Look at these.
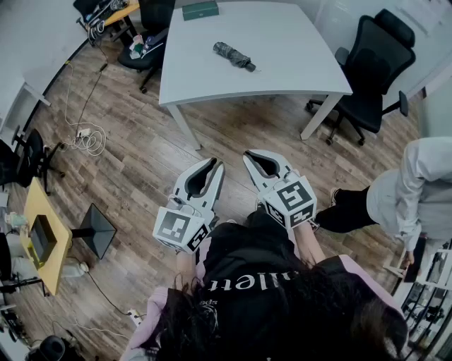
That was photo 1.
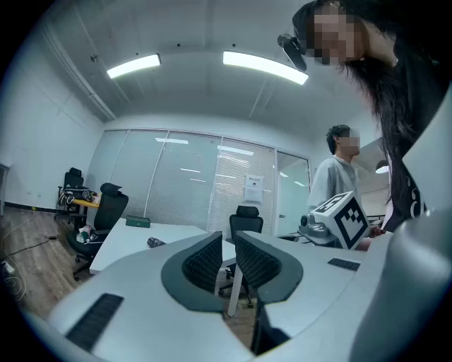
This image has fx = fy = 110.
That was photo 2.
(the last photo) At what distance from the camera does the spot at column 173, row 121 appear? 6.3 ft
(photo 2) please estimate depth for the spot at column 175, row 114 6.5 ft
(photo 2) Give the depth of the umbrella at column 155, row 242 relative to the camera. 1.8 ft
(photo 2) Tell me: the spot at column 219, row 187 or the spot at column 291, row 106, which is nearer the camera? The spot at column 219, row 187
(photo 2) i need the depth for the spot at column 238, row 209 5.1 ft
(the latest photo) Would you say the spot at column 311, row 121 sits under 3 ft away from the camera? No
